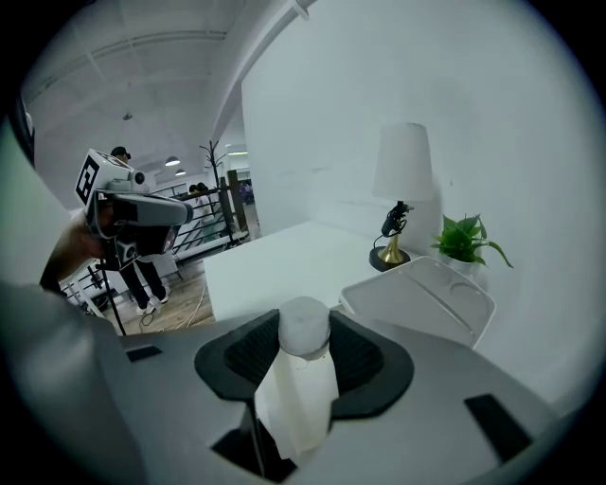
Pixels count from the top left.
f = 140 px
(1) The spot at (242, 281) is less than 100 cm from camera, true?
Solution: Yes.
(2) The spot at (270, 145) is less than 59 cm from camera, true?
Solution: No.
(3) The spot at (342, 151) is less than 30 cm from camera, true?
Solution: No.
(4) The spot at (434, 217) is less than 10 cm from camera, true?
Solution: No.
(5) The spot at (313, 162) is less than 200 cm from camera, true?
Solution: Yes.
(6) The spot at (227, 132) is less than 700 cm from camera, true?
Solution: Yes.
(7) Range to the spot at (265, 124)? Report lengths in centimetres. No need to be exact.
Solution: 91
